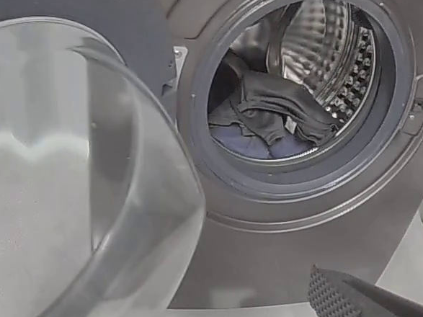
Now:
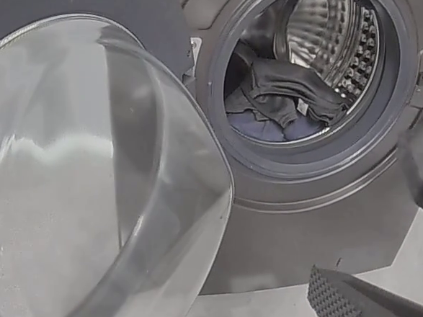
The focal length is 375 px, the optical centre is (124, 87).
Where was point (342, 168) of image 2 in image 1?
[327, 191]
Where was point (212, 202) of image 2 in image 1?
[182, 221]
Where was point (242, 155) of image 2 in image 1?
[223, 172]
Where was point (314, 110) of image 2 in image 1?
[302, 129]
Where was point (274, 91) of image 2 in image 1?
[262, 106]
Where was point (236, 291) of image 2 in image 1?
[212, 306]
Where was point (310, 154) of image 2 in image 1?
[296, 174]
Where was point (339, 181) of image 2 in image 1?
[323, 204]
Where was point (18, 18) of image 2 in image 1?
out of view
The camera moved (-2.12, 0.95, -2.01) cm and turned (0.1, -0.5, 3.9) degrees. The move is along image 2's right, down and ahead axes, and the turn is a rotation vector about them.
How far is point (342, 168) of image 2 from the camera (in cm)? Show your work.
In image 1: (327, 191)
Lens distortion: too large to triangulate
Depth by eye: about 55.3 cm
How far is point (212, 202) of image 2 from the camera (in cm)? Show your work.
In image 1: (182, 221)
Lens distortion: too large to triangulate
Depth by eye: about 34.3 cm
